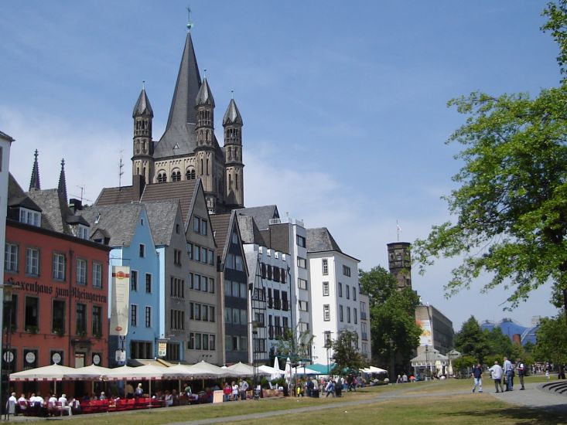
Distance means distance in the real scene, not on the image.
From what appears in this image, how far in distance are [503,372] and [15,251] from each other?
3206 centimetres

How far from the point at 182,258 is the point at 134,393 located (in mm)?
16383

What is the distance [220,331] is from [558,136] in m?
53.2

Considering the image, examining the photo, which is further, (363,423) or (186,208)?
(186,208)

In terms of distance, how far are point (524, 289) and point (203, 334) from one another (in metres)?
49.1

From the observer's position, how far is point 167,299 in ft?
208

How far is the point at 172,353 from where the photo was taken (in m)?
64.4

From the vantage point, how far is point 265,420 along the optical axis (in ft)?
97.5

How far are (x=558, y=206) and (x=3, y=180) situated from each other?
109ft

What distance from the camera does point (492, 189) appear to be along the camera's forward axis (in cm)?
2606

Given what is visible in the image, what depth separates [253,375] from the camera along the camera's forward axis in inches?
2256

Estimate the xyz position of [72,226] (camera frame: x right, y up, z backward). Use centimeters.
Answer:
(-1449, -93, -5438)

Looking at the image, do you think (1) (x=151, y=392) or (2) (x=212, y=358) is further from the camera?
(2) (x=212, y=358)

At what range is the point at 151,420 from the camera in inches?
1282

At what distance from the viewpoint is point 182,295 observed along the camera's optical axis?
218ft

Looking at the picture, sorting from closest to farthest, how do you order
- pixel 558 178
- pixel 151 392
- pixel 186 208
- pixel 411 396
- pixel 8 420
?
pixel 558 178, pixel 8 420, pixel 411 396, pixel 151 392, pixel 186 208

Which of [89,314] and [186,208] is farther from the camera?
[186,208]

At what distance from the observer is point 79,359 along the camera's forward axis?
169 ft

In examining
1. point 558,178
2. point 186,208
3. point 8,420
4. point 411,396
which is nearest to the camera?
point 558,178

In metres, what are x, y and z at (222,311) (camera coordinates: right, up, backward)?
(-5.70, -9.28, -73.94)

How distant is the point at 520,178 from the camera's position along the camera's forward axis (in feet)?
82.5

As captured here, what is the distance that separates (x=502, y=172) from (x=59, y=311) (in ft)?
111

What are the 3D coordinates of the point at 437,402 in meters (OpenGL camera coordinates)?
(7.46, -9.20, -38.38)
